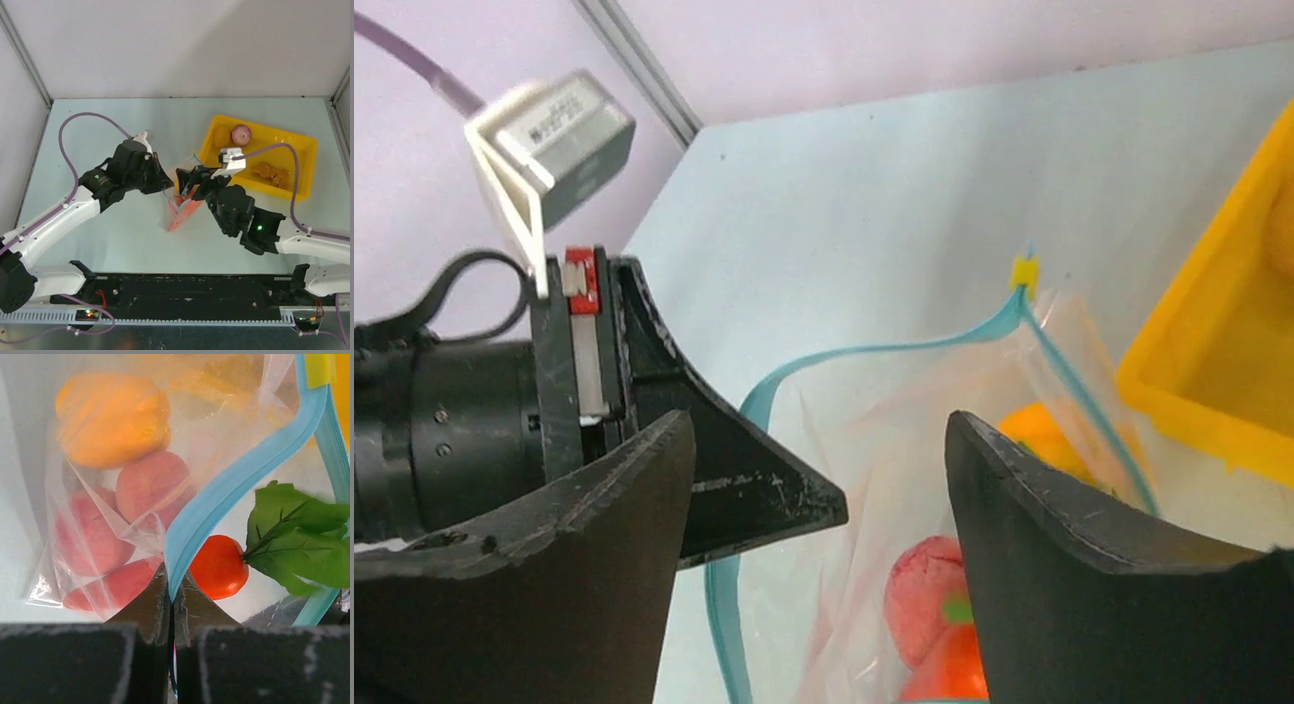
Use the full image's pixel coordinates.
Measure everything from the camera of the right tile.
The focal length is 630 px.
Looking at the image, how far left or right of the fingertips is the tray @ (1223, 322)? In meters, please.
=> 0.252 meters right
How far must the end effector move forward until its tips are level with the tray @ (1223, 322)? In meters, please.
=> 0.183 meters
